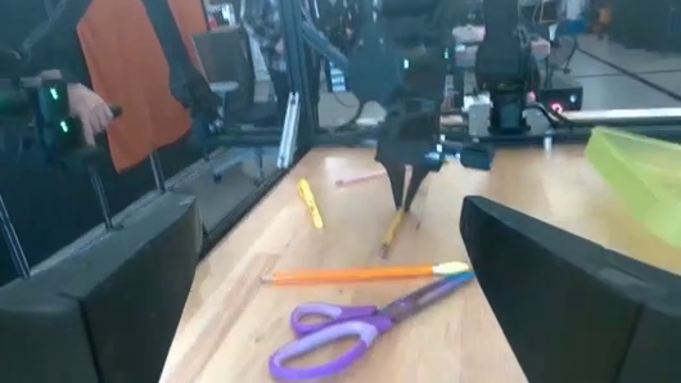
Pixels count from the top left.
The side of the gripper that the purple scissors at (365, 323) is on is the right.
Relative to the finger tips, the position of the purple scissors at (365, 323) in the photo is lower.
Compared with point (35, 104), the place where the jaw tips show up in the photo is lower.
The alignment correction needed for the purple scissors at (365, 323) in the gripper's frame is 0.04 m to the right and 0.19 m down.
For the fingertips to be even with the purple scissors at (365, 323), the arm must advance 0.17 m.
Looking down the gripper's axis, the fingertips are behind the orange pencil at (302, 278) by 0.25 m.
